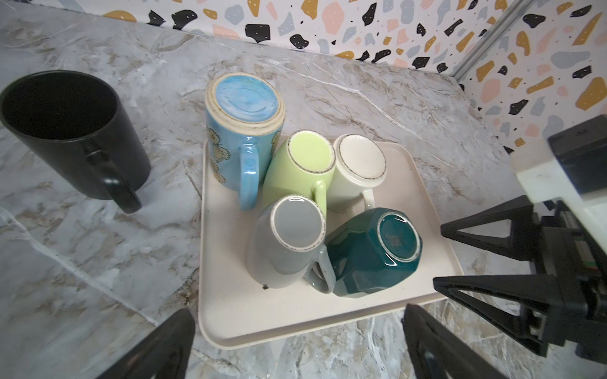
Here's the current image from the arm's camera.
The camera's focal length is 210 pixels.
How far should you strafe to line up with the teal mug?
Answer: Right: 6.8 cm.
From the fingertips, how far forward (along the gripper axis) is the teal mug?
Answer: Approx. 8.9 cm.
